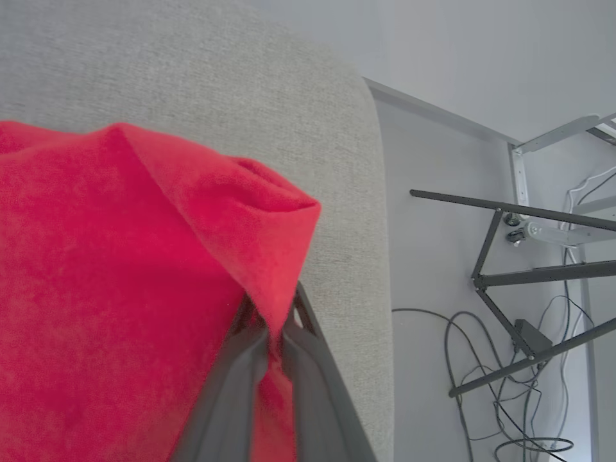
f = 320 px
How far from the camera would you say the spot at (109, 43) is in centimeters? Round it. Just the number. 20
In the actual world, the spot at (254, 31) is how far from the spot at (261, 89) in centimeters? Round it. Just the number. 7
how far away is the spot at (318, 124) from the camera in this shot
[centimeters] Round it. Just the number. 29
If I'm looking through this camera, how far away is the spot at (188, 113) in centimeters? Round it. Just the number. 22
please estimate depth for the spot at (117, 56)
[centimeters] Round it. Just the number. 20
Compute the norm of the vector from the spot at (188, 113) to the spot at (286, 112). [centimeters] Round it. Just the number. 9
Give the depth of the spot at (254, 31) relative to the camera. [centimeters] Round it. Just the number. 28
